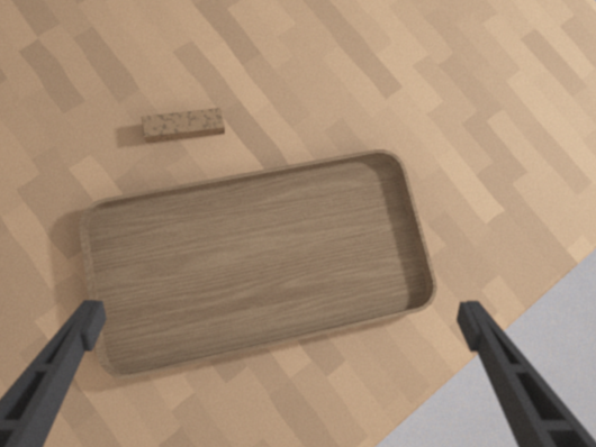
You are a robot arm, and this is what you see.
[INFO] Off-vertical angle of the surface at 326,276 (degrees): 90
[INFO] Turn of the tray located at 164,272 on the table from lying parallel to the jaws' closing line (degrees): 12
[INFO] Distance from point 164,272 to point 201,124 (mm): 110
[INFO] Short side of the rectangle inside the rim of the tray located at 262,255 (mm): 117
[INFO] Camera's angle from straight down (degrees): 13
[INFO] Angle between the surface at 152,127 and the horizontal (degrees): 0
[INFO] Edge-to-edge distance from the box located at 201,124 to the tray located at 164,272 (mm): 37
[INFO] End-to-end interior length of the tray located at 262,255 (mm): 231
